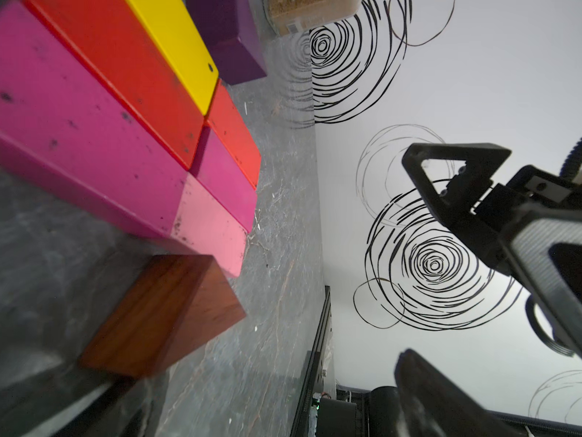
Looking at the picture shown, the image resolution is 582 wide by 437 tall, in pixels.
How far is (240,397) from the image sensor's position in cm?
16.7

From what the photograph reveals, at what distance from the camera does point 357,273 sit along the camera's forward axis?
0.600m

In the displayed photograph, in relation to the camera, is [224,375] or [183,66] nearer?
[183,66]

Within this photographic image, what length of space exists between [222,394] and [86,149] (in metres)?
0.144

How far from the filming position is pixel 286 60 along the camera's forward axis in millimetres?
314

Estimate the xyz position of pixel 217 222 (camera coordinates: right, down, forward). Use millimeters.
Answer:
(-37, 2, 122)

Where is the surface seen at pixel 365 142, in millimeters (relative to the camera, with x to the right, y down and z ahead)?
(161, -155, 547)

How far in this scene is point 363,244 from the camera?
58.4 centimetres

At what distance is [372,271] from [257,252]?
45.2 centimetres

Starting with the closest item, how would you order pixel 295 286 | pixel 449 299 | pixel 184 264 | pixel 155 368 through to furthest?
pixel 155 368, pixel 184 264, pixel 295 286, pixel 449 299

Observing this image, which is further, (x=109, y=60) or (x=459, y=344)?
(x=459, y=344)

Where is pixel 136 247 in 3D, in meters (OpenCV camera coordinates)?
(-0.060, 0.011, 0.092)

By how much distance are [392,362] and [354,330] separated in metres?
0.115

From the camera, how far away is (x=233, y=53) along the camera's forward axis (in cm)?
13.2

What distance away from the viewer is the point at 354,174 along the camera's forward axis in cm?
56.2

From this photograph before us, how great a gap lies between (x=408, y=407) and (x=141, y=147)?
0.405 feet

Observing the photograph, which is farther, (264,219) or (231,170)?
(264,219)

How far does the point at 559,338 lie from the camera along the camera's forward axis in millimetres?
121

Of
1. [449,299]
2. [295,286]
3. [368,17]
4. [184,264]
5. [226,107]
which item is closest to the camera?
[184,264]

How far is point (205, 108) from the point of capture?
115 millimetres

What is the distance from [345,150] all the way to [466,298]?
1.321 ft

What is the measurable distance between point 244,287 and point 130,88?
0.136m

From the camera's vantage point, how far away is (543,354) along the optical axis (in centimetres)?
53.6
